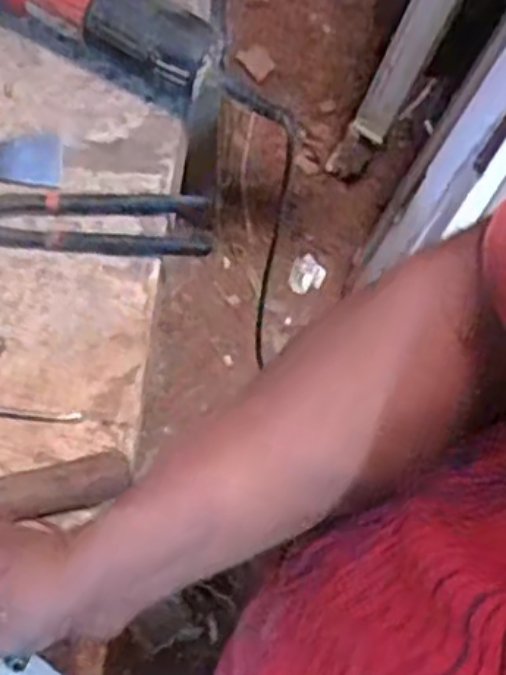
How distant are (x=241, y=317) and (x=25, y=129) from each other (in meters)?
0.618

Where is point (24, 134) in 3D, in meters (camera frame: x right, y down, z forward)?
(-0.192, -0.167, 0.712)

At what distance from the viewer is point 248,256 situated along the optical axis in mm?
1319

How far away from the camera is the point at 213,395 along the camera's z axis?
1.271 metres

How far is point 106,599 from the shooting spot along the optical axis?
396 millimetres

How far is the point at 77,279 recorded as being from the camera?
2.175 ft

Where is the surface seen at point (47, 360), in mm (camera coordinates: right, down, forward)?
(-161, 18, 642)

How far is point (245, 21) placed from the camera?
1.353 metres

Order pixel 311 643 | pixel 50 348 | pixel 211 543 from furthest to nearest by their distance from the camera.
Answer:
pixel 50 348 → pixel 211 543 → pixel 311 643

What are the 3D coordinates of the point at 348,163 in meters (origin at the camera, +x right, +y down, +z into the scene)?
(0.149, -0.270, 1.382)

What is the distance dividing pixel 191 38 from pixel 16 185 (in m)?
0.178

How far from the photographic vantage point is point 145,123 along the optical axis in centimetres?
71.7

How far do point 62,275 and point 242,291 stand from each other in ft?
2.118

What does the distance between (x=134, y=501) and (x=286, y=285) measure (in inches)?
37.40

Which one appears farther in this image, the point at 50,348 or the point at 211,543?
the point at 50,348

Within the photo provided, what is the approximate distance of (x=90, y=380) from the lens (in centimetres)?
63.6

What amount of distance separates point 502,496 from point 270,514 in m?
0.119

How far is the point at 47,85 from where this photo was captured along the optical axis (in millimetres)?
730

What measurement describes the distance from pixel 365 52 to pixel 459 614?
1233 mm

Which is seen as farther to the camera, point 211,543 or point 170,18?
point 170,18

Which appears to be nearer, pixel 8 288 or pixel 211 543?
pixel 211 543

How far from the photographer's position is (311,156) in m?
1.361

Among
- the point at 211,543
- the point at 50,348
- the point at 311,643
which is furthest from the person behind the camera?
the point at 50,348
